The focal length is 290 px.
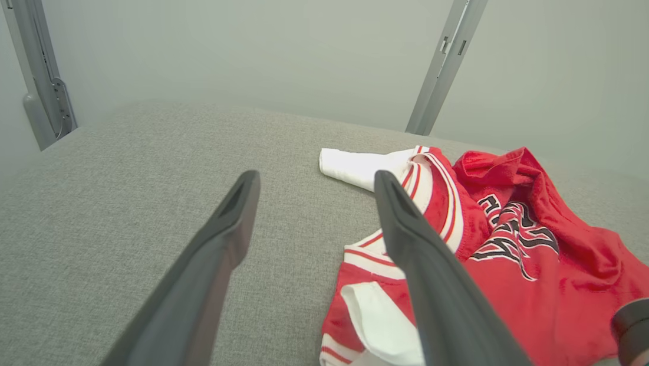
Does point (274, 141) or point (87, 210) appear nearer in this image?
point (87, 210)

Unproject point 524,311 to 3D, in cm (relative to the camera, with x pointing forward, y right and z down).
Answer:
(20.9, 13.7, 8.8)

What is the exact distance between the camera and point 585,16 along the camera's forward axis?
654mm

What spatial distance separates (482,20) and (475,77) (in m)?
0.135

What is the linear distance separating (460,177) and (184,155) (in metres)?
0.315

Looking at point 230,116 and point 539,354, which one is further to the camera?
point 230,116

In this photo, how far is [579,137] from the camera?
0.840 metres

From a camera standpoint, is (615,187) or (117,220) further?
(615,187)

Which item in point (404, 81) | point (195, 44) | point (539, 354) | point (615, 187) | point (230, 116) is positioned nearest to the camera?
point (539, 354)

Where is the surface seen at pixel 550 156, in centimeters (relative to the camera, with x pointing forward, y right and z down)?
(87.6, 66.4, -7.8)

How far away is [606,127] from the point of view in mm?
821

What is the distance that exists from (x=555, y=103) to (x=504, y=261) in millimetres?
772

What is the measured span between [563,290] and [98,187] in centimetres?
42.9

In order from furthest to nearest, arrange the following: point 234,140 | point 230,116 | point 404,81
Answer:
1. point 404,81
2. point 230,116
3. point 234,140

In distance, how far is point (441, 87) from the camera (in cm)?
75.6

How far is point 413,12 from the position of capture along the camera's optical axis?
25.44 inches

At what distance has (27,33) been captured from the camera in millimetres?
570

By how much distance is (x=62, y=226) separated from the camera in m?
0.223

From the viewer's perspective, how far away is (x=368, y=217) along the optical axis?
295 millimetres

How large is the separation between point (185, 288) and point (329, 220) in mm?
224

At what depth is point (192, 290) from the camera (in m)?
0.062

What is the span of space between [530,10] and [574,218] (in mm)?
569

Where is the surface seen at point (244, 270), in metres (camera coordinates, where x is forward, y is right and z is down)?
(0.225, -0.063, 0.068)
